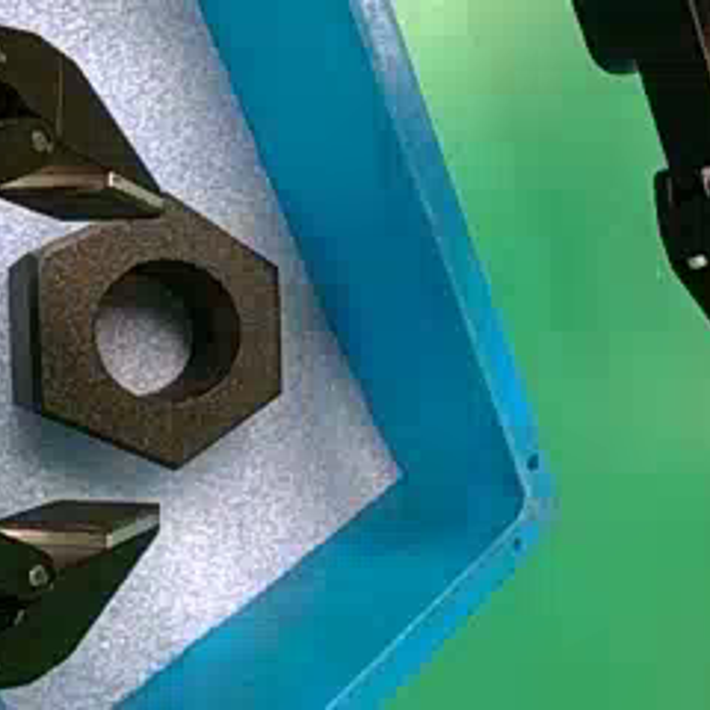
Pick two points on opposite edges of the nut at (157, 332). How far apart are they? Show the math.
Actual size ≈ 9.3 cm
Endpoints: (13, 332), (279, 332)
Size in the image = 279 - 13 = 266 px
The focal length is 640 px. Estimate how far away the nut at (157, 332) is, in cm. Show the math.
Distance = focal length × actual size / size in the image = 640 × 9.3 / 266 = 22.4 cm
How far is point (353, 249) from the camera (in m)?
0.284
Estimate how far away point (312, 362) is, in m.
0.312
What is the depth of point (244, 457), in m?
0.289
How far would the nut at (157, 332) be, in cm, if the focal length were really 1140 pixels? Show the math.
Distance = focal length × actual size / size in the image = 1140 × 9.3 / 266 = 39.9 cm
